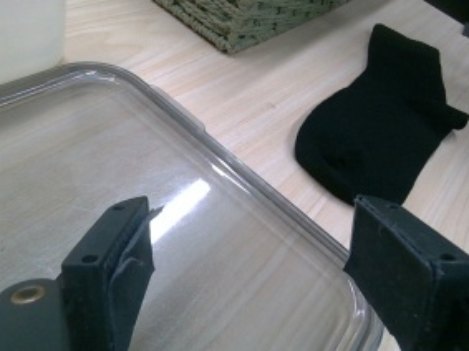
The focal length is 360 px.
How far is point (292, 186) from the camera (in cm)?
20.1
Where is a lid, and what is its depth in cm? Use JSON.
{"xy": [0, 169], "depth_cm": 15.4}
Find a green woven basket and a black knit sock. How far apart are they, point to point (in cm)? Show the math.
Green woven basket: at (237, 24), depth ≈ 23.9 cm
Black knit sock: at (372, 133), depth ≈ 24.4 cm
Offset in the image plane ≈ 11.7 cm
Depth offset = 24.4 - 23.9 = 0.5 cm
Straight-line distance = sqrt(offset in the image plane^2 + depth offset^2) = sqrt(11.7^2 + 0.5^2) = 11.7 cm
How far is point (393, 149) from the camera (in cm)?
24.2
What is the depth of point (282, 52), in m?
0.282
